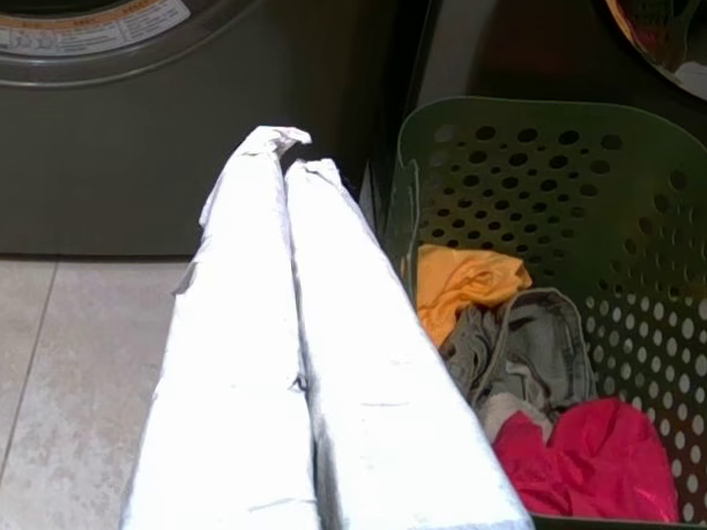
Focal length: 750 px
front-most of the surface at [12, 261], the surface at [98, 154]: surface at [98, 154]
depth at the surface at [647, 320] (cm): 75.6
the surface at [635, 79] depth value (cm): 72.3
d(the surface at [90, 188], the surface at [12, 261]) (cm): 18.1
camera-to-surface at [35, 219] distance (cm): 82.3
lens-to-surface at [523, 80] distance (cm): 73.3
the surface at [98, 154] ↔ the surface at [35, 219] distance (cm): 13.6
